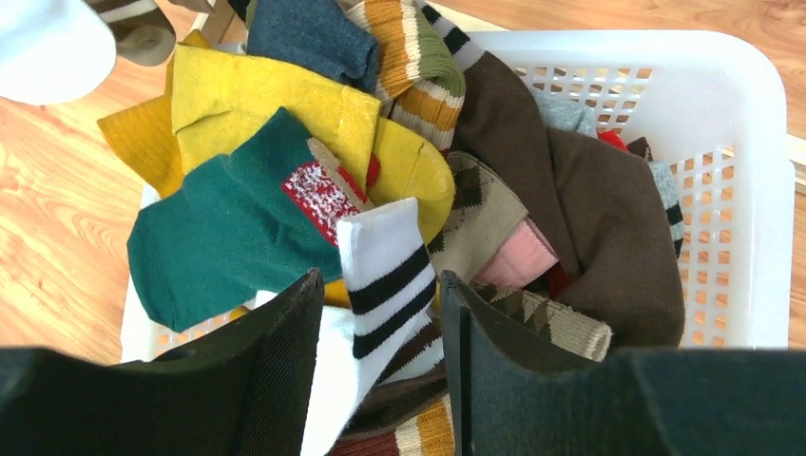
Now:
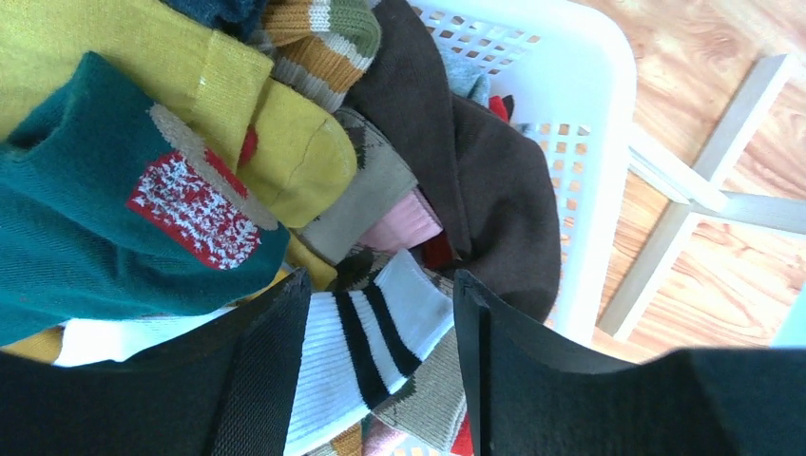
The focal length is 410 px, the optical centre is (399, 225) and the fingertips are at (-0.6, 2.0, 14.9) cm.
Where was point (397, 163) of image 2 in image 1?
[508, 196]
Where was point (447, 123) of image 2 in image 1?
[542, 149]
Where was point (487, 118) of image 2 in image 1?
[580, 139]
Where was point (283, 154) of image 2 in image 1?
[397, 176]
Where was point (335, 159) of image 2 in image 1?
[435, 177]
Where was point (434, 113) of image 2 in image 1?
[532, 143]
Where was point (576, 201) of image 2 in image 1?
[730, 232]
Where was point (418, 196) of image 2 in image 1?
[531, 226]
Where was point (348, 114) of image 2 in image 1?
[464, 157]
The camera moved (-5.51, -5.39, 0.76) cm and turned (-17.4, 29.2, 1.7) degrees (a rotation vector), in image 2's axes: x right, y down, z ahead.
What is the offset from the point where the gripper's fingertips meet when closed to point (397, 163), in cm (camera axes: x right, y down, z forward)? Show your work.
Same point in image 1: (508, 196)
Lens distortion: small
Without the rotation = (508, 196) rotated by (17.4, -29.2, -1.7) degrees = (290, 61)
Disparity in x = 290 - 397 = -107 px
Pixels from centre = 290 - 399 = -109 px
Depth = (focal length * move right - pixels from centre * move ahead) / disparity = (410 * (-5.51) - (-109) * 0.76) / (-107) = (-2259.1 - (-82.84)) / (-107) = -2176.26 / (-107) = 20.3 cm
Right of the camera = (x - centre x) * depth / focal length = (397 - 399) * 20.3 / 410 = -0.1 cm
Down from the camera = (y - centre y) * depth / focal length = (163 - 225) * 20.3 / 410 = -3.1 cm
From the fingertips = (right, down, depth) - fingertips = (-0.1, -3.1, 20.3) - (-0.6, 2.0, 14.9) = (0.5, -5.1, 5.4) cm
Would closing now pinch that exact spot? no
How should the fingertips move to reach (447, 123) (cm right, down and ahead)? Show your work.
Same point in image 1: (542, 149)
Lens distortion: small
Without the rotation = (542, 149) rotated by (17.4, -29.2, -1.7) degrees = (324, 11)
Disparity in x = 324 - 447 = -123 px
Pixels from centre = 324 - 399 = -75 px
Depth = (focal length * move right - pixels from centre * move ahead) / disparity = (410 * (-5.51) - (-75) * 0.76) / (-123) = (-2259.1 - (-57)) / (-123) = -2202.1 / (-123) = 17.9 cm
Right of the camera = (x - centre x) * depth / focal length = (447 - 399) * 17.9 / 410 = 2.1 cm
Down from the camera = (y - centre y) * depth / focal length = (123 - 225) * 17.9 / 410 = -4.5 cm
From the fingertips = (right, down, depth) - fingertips = (2.1, -4.5, 17.9) - (-0.6, 2.0, 14.9) = (2.7, -6.5, 3.0) cm
Would closing now pinch that exact spot? no
